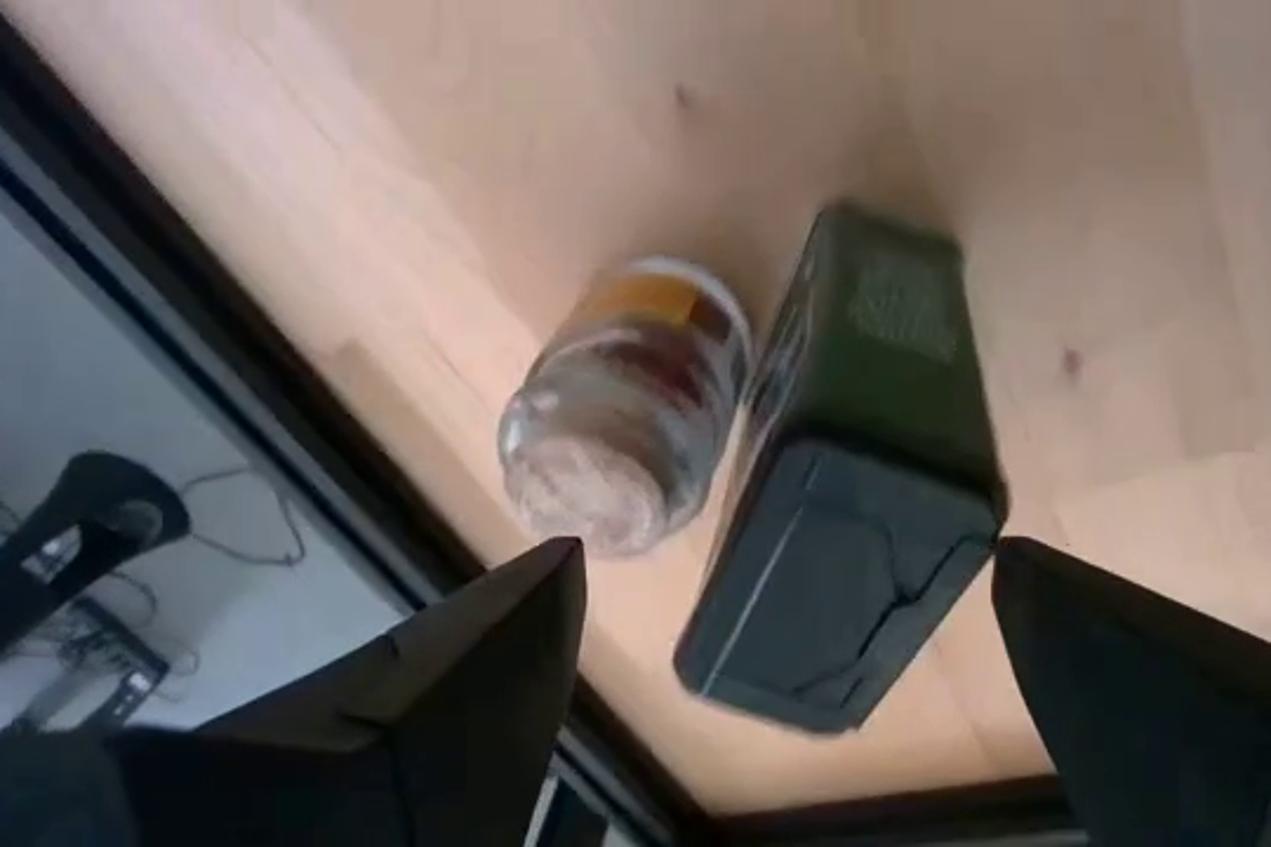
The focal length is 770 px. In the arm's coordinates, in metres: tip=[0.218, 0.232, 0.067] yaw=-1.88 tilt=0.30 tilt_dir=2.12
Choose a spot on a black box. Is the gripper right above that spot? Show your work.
Black box: pixel (850, 481)
Where the gripper would land: (803, 563)
Gap right in the picture ≈ 0.006 m
Gap up in the picture ≈ 0.021 m
Picture right, in the arm's axes = (cos(yaw), sin(yaw)) = (cos(-1.88), sin(-1.88)) = (-0.304, -0.953)
Picture up, in the arm's axes = (-sin(yaw), cos(yaw)) = (0.953, -0.304)
Move = gap right × picture right + gap up × picture up = 0.006 × (-0.304, -0.953) + 0.021 × (0.953, -0.304) = (0.018, -0.012) m
Target = tip + move = (0.218, 0.232) + (0.018, -0.012) = (0.236, 0.220) m
Length of the move = √(0.018² + (-0.012)²) = 0.022 m
Lined up (within 0.02 m)? 0.022 ≥ 0.02, so no
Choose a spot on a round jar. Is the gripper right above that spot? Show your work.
Round jar: pixel (622, 405)
Where the gripper would land: (803, 563)
Gap right in the picture ≈ -0.033 m
Gap up in the picture ≈ 0.009 m
Picture right, in the arm's axes = (cos(yaw), sin(yaw)) = (cos(-1.88), sin(-1.88)) = (-0.304, -0.953)
Picture up, in the arm's axes = (-sin(yaw), cos(yaw)) = (0.953, -0.304)
Move = gap right × picture right + gap up × picture up = -0.033 × (-0.304, -0.953) + 0.009 × (0.953, -0.304) = (0.019, 0.029) m
Target = tip + move = (0.218, 0.232) + (0.019, 0.029) = (0.237, 0.261) m
Length of the move = √(0.019² + 0.029²) = 0.035 m
Lined up (within 0.02 m)? 0.035 ≥ 0.02, so no
